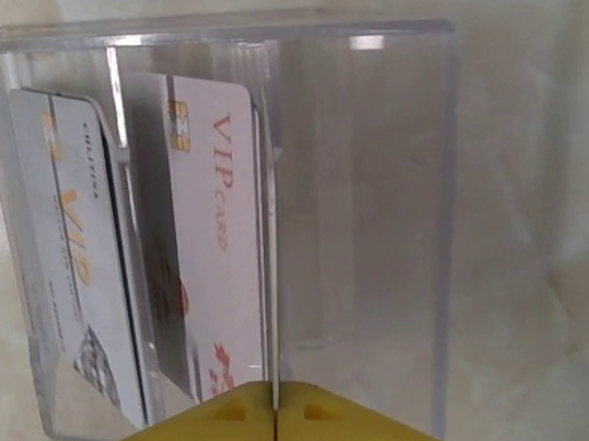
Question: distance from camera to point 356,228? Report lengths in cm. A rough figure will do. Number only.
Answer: 18

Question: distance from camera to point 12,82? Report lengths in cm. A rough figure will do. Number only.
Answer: 17

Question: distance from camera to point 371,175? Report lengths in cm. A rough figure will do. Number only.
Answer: 18

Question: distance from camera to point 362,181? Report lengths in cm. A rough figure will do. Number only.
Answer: 18

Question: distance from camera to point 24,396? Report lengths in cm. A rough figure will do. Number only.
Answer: 21

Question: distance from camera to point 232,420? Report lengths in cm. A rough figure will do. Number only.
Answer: 8

